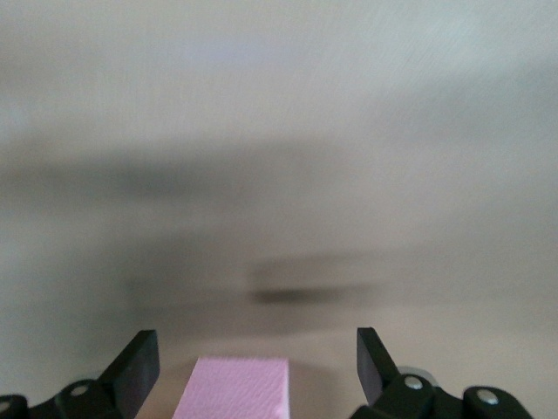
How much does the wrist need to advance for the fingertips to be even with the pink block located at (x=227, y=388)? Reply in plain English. To be level with the pink block located at (x=227, y=388), the gripper must still advance 2.6 cm.
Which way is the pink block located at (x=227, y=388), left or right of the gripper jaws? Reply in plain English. In this image, the pink block located at (x=227, y=388) sits on the gripper's left.
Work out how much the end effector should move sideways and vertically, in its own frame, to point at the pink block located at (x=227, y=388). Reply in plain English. The sideways and vertical offset from the gripper's axis to the pink block located at (x=227, y=388) is 2.0 cm left and 4.7 cm down.
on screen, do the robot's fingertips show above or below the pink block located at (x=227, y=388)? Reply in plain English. The robot's fingertips appear above the pink block located at (x=227, y=388) in the shot.
